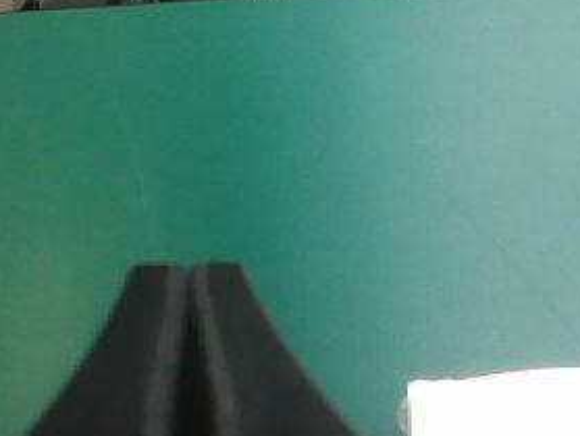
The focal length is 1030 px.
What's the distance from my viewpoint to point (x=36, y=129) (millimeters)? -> 727 millimeters
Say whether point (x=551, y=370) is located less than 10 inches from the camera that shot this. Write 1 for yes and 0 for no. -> 0
